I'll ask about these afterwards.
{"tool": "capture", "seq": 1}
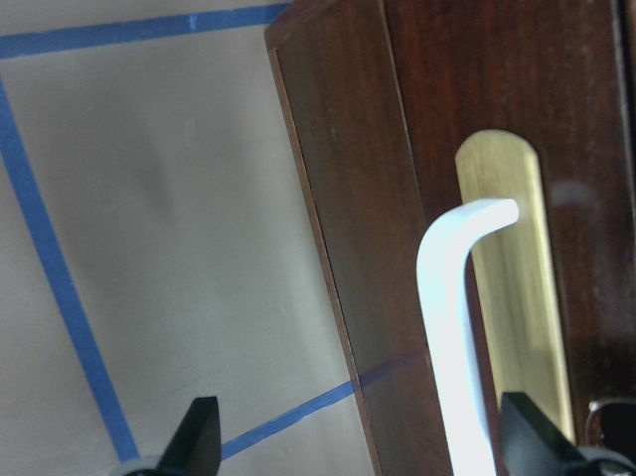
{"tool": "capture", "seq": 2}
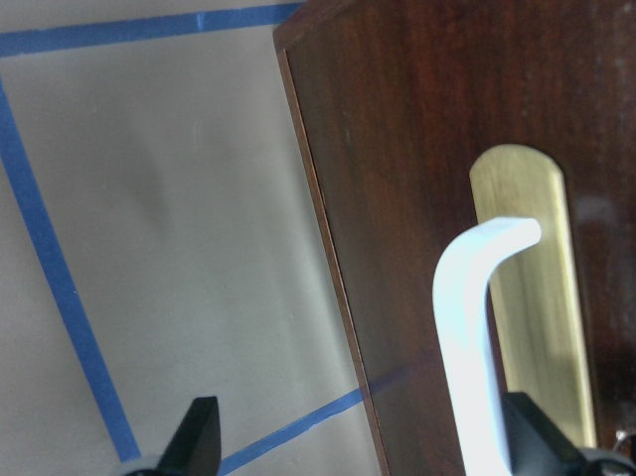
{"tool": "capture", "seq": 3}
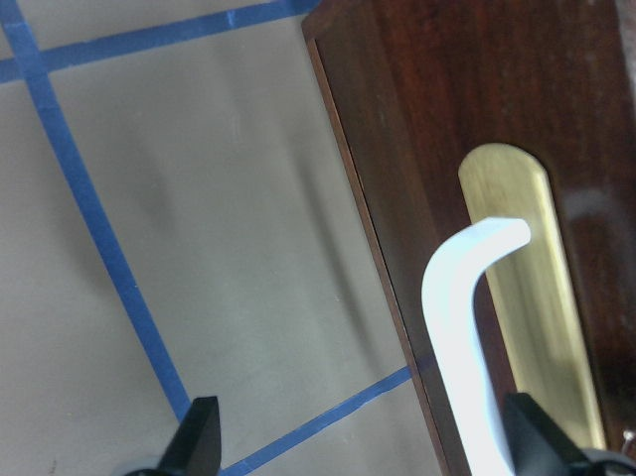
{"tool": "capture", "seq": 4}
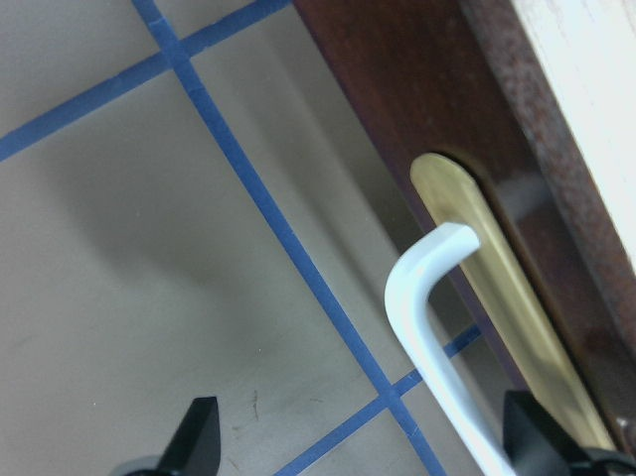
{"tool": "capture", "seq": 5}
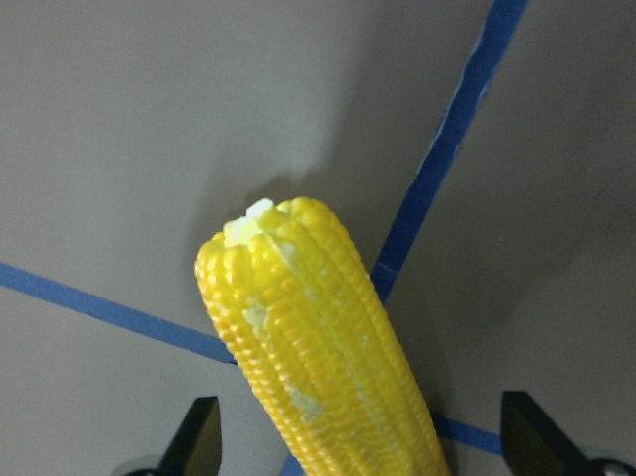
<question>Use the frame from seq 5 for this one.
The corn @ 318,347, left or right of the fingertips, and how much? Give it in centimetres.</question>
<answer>left by 1.3 centimeters</answer>
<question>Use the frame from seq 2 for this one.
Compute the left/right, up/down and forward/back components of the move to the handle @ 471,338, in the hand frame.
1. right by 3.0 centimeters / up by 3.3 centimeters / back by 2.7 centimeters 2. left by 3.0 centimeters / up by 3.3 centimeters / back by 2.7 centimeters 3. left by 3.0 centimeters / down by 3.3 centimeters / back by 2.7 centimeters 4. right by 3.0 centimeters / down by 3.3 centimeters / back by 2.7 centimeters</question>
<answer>1. right by 3.0 centimeters / up by 3.3 centimeters / back by 2.7 centimeters</answer>
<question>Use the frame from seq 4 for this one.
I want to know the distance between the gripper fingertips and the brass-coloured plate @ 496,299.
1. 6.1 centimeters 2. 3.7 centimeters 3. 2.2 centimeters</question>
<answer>1. 6.1 centimeters</answer>
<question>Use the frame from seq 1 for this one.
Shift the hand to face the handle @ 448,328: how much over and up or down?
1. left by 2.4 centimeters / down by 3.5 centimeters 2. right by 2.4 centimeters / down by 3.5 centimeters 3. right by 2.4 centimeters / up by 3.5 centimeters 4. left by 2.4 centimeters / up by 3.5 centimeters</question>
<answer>3. right by 2.4 centimeters / up by 3.5 centimeters</answer>
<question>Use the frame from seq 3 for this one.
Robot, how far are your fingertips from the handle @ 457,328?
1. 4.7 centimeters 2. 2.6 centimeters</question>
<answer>1. 4.7 centimeters</answer>
